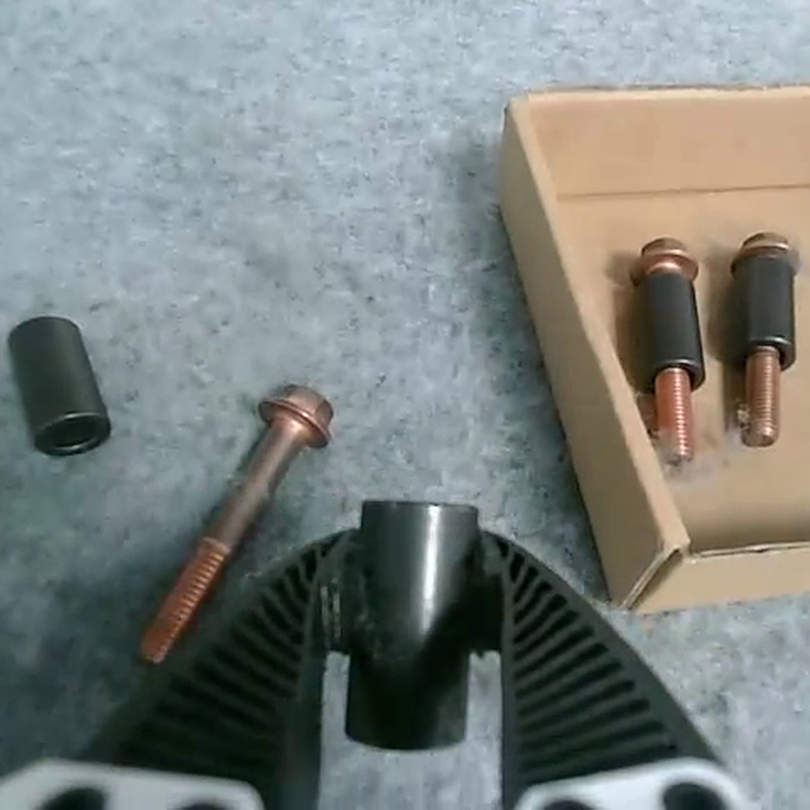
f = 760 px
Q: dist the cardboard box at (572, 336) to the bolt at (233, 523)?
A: 0.095 meters
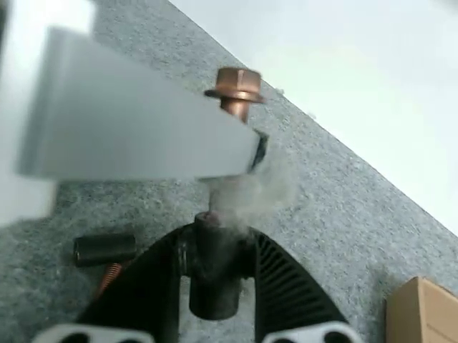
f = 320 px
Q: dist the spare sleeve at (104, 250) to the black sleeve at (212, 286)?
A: 0.115 meters
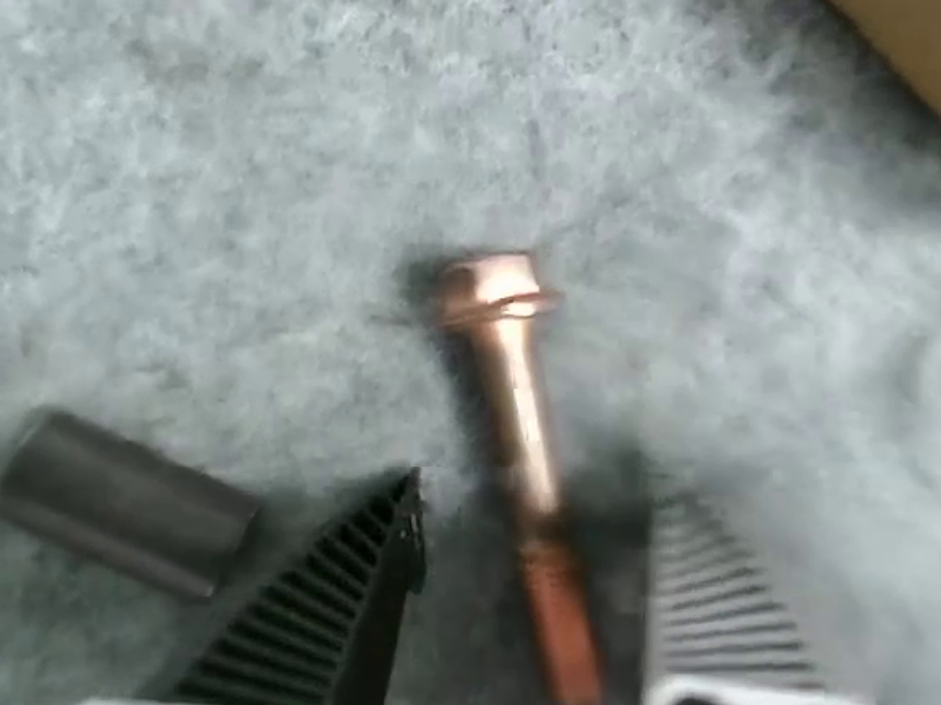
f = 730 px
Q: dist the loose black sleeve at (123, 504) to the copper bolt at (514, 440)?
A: 0.058 meters
